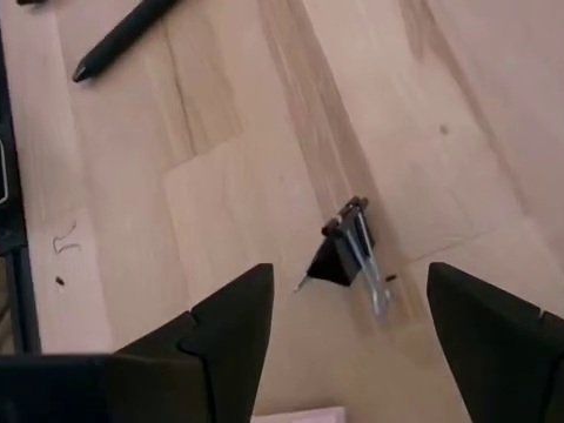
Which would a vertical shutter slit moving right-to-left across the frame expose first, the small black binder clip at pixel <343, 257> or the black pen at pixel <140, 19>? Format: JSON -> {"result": "the small black binder clip"}
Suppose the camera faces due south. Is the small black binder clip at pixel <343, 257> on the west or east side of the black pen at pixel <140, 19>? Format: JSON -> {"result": "west"}
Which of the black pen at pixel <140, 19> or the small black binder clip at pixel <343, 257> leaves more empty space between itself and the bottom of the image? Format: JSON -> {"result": "the black pen"}
